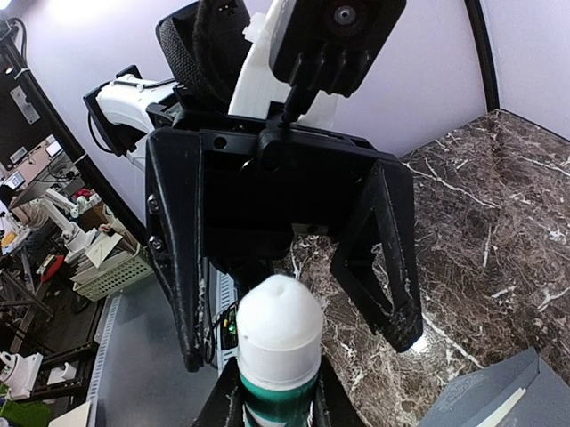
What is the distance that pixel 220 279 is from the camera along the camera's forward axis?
63.7 centimetres

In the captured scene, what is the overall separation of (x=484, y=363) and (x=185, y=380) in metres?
0.464

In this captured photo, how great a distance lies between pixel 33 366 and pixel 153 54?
2.944ft

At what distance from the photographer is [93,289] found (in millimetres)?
772

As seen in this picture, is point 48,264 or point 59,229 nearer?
point 48,264

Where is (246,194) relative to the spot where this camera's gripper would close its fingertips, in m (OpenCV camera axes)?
(-0.014, -0.061, 0.043)

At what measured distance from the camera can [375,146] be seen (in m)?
0.710

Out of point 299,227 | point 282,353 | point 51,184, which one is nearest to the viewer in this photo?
point 282,353

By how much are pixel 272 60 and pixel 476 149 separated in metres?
0.652

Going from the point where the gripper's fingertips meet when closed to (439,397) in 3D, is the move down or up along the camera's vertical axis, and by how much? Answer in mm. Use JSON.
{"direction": "down", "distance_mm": 151}

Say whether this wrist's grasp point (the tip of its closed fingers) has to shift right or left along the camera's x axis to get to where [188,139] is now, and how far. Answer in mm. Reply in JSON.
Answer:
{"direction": "left", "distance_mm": 34}

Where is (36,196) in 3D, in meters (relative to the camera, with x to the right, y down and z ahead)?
(-0.825, -0.062, 0.823)

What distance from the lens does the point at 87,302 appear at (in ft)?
7.924

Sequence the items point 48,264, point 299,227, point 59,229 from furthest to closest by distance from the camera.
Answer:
point 59,229 > point 48,264 > point 299,227

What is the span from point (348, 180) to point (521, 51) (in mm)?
729

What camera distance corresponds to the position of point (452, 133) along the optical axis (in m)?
0.651

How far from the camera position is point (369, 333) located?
0.398 meters

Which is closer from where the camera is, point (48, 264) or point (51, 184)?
point (51, 184)

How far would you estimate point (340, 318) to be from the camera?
1.440 feet

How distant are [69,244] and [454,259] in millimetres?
1328

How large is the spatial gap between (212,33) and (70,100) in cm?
57.5

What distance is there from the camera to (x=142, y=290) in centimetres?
73.7

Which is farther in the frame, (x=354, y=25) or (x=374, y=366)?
(x=374, y=366)

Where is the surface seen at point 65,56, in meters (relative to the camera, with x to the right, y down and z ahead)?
(-0.447, -0.334, 0.479)

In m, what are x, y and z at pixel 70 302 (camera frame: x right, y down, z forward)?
(-2.142, 0.922, 2.594)

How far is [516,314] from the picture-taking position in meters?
0.301

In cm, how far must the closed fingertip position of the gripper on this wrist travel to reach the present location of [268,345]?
3.8
